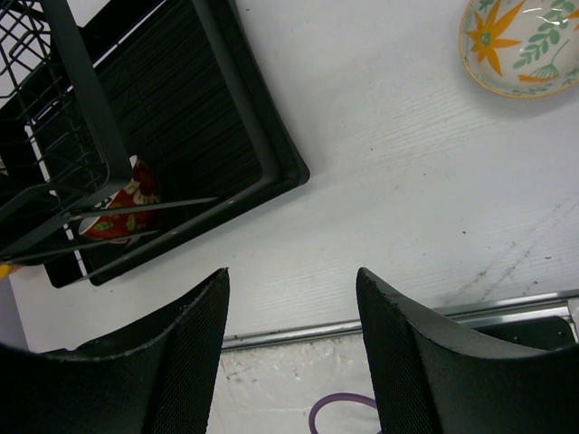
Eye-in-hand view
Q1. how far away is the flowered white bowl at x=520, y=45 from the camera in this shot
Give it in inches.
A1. 13 in

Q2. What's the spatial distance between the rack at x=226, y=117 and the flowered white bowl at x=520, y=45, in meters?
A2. 0.33 m

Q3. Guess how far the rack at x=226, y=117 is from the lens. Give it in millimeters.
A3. 462 mm

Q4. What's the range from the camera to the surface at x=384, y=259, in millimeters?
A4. 426 mm

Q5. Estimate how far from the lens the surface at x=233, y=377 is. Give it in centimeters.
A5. 53 cm

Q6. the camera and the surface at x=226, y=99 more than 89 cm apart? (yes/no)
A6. No

